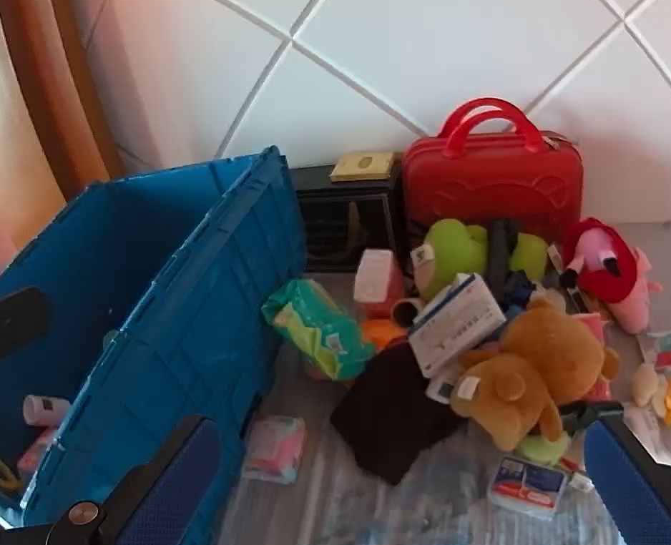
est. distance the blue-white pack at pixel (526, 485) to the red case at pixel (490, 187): 43 centimeters
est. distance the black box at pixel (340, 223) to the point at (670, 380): 60 centimeters
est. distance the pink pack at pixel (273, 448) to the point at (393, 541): 19 centimeters
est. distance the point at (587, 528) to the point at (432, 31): 78 centimeters
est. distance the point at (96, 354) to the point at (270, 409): 35 centimeters
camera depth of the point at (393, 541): 44 centimeters
